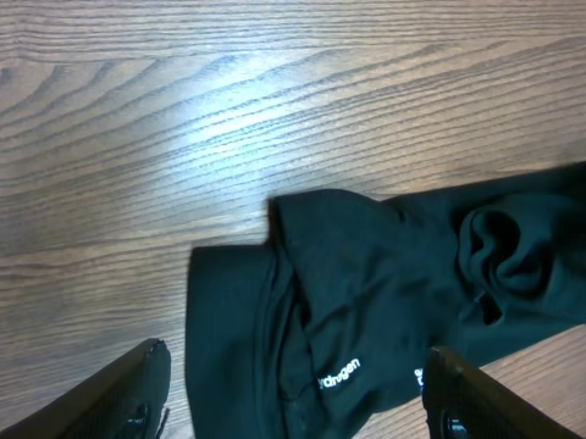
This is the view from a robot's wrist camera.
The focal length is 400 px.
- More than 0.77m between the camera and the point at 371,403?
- No.
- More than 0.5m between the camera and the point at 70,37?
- No.
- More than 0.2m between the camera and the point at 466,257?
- Yes.
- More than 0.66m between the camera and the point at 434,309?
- No.
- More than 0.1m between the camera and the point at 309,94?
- Yes.
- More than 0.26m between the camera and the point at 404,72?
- Yes.
